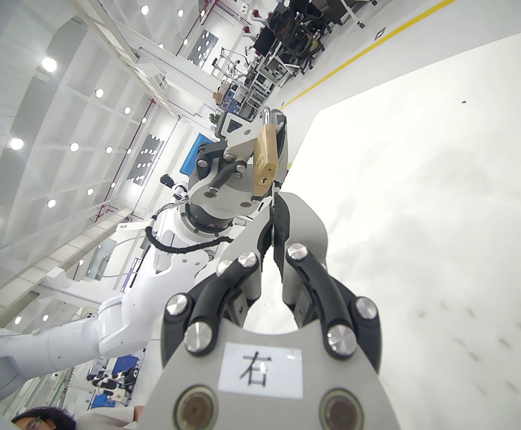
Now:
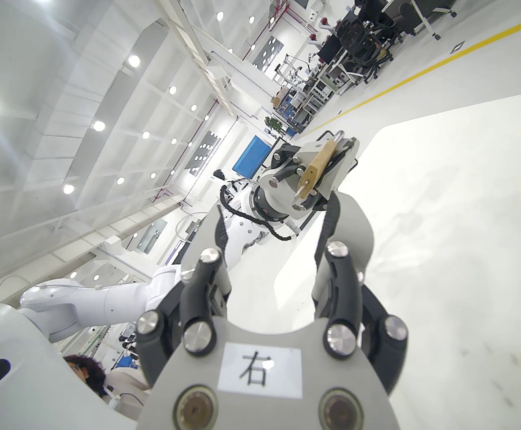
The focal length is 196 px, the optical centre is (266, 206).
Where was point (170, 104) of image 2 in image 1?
[98, 109]
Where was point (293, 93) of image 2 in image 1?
[234, 87]
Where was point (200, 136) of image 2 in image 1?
[139, 141]
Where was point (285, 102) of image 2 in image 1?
[227, 97]
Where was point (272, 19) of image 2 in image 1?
[202, 12]
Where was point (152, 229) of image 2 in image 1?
[100, 252]
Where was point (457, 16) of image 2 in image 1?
[377, 4]
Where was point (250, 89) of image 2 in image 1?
[189, 86]
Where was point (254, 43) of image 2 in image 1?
[186, 38]
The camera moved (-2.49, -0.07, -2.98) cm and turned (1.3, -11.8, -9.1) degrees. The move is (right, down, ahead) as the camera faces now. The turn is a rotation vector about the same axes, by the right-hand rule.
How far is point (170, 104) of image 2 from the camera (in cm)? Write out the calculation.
In image 1: (98, 109)
Lens distortion: too large to triangulate
Estimated depth ≈ 547.2 cm
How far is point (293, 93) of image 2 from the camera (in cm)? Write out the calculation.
In image 1: (234, 87)
Lens distortion: small
With the camera's turn undone = (234, 87) rotated by (-1.3, 11.8, 9.1) degrees = (293, 93)
Parallax in x = 293 − 293 = 0 px, too small to triangulate
Estimated depth ≈ 623.0 cm
